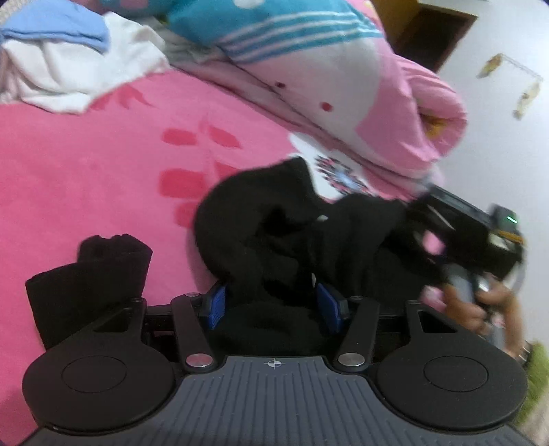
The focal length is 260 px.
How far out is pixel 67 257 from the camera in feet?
0.339

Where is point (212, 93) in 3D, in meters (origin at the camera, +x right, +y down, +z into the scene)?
(-0.106, -0.222, 0.383)

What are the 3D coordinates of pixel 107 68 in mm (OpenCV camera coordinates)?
(-218, -205, 233)

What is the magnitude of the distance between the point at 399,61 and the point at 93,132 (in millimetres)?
601

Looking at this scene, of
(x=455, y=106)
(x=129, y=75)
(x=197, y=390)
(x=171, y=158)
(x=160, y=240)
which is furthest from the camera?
(x=455, y=106)

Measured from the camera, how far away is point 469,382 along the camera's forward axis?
0.139 feet

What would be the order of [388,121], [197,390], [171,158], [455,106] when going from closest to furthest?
[197,390]
[171,158]
[388,121]
[455,106]

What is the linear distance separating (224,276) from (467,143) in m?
1.792

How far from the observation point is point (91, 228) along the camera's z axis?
0.410 ft

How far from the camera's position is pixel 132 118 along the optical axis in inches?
9.08

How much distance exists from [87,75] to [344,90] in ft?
1.245

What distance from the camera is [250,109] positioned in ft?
1.360

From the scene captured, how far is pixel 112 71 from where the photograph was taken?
9.68 inches

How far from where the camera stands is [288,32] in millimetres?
330

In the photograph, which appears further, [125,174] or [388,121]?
[388,121]

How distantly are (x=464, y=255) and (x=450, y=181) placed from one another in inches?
60.43

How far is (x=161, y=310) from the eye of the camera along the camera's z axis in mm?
87

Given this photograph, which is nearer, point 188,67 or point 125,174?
point 125,174

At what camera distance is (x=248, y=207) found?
0.181 m

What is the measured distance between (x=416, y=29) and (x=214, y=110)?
106.46 inches

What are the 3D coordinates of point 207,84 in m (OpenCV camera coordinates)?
(-0.123, -0.255, 0.403)

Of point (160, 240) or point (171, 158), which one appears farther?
point (171, 158)

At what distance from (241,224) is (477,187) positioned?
1.623 m
